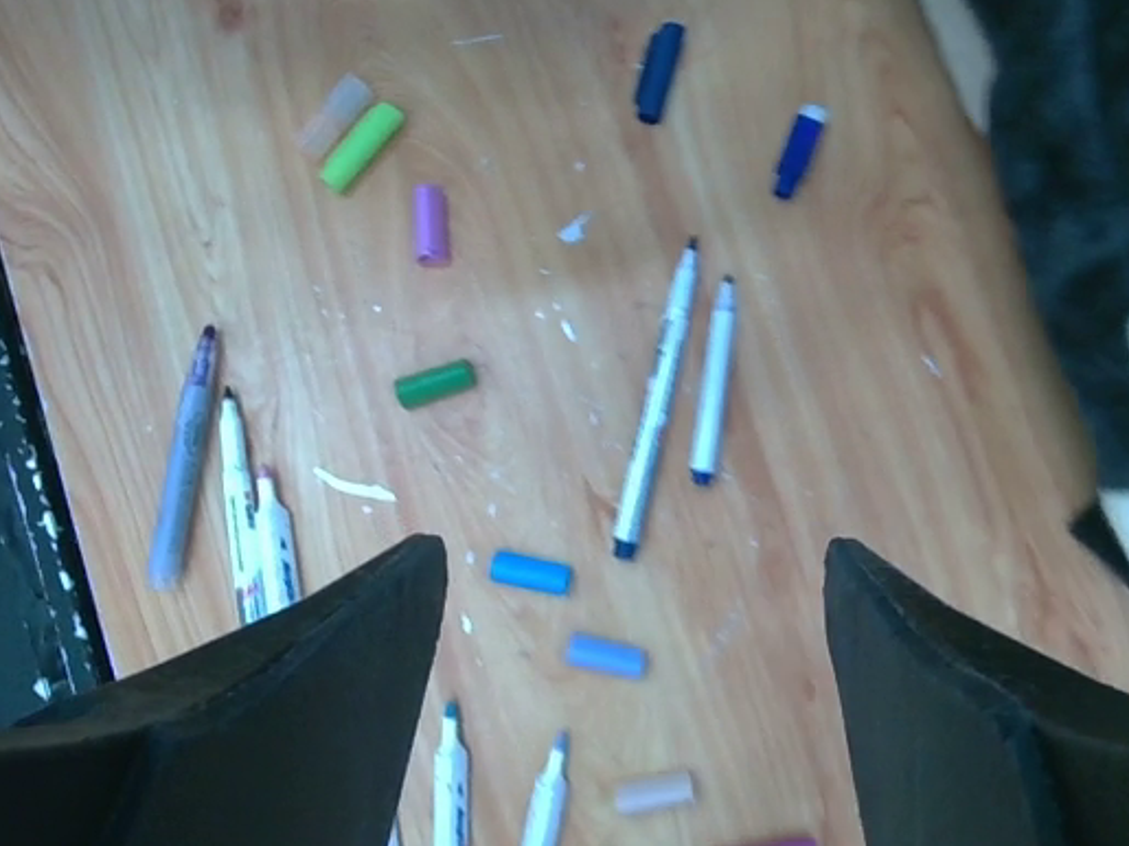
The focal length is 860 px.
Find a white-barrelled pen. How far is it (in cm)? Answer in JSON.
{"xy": [726, 303], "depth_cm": 35.0}
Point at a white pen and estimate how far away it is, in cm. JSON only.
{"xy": [663, 380], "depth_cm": 34.7}
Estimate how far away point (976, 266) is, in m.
0.363
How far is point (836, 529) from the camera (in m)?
0.351
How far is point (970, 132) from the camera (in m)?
0.368
